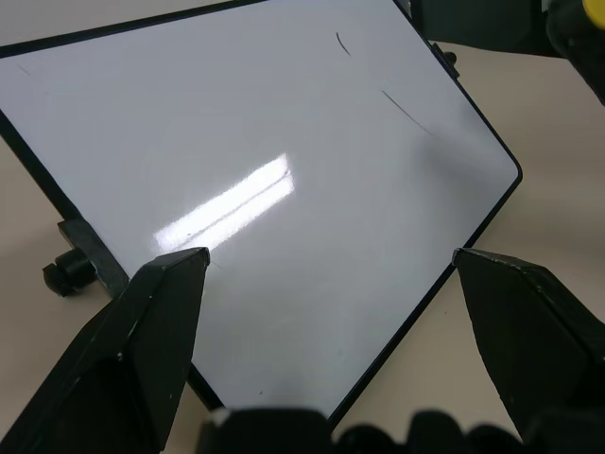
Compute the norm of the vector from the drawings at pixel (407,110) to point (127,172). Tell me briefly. About 18.9 cm.
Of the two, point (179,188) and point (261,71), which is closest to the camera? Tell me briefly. Point (179,188), by the look of it.
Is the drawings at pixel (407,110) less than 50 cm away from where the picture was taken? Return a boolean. true
